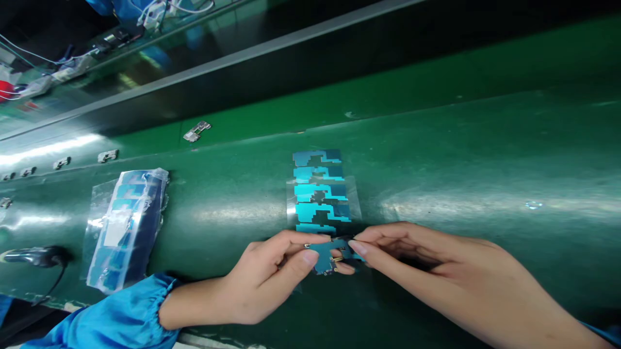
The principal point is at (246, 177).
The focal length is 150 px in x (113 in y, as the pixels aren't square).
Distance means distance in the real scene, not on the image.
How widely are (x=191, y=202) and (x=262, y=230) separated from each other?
13.9 cm

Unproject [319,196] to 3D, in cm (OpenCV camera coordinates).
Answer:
(10.2, 3.6, 21.6)

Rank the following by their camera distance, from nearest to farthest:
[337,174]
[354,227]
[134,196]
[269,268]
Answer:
1. [269,268]
2. [354,227]
3. [337,174]
4. [134,196]

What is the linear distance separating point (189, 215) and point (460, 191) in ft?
1.196

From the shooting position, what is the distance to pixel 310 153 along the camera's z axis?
0.789 feet

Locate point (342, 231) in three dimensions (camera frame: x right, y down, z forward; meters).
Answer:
(0.123, 0.092, 0.196)

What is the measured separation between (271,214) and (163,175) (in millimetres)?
225

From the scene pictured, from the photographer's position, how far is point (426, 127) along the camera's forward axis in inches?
8.22

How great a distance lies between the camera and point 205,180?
0.286m

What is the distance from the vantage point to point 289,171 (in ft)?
0.791

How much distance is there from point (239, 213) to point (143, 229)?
0.168 metres

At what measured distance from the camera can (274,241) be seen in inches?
6.22

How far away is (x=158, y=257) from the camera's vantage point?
26.2 centimetres

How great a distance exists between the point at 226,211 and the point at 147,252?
17.1cm

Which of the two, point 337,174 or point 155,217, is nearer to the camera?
point 337,174

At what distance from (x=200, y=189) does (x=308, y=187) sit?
0.605ft

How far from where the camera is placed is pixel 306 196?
221 millimetres

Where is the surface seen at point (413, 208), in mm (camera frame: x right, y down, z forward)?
(199, 49, 183)

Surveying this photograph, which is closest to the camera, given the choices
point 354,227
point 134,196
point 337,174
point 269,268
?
point 269,268

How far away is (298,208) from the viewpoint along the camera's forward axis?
22.0cm

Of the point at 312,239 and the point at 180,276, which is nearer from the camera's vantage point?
the point at 312,239

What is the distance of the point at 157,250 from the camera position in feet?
0.878

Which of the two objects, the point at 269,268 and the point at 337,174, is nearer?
the point at 269,268
